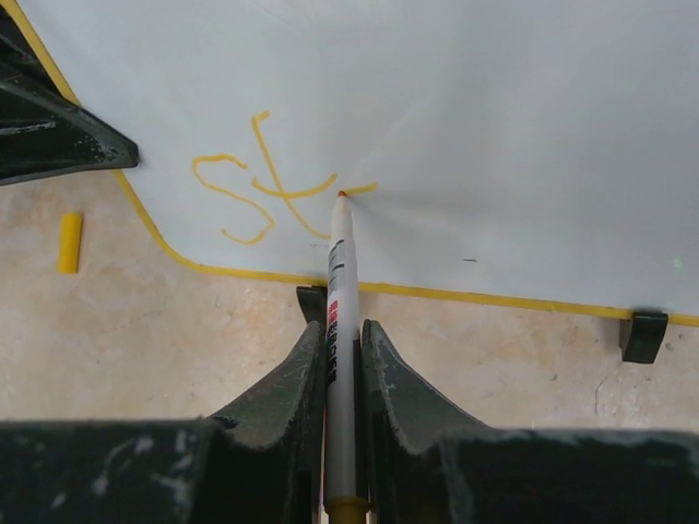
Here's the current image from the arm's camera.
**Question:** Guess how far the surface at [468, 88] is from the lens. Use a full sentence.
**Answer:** The surface at [468, 88] appears at a camera distance of 15.5 centimetres.

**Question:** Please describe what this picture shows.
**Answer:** A dark gripper holds a pen with a pale barrel against a white, yellow-edged board, on which yellow lettering has been partly written, above a beige, stone-like surface.

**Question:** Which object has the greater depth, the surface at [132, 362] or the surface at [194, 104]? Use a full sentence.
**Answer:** Measured from the camera, the farther of the surface at [132, 362] and the surface at [194, 104] is the surface at [132, 362].

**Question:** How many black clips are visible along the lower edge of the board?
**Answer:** Two clips.

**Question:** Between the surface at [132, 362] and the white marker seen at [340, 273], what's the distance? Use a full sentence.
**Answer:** The white marker seen at [340, 273] lies at a distance from the surface at [132, 362] of about 21.1 centimetres.

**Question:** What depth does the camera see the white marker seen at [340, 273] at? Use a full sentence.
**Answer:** The range from the camera to the white marker seen at [340, 273] is 15.8 centimetres.

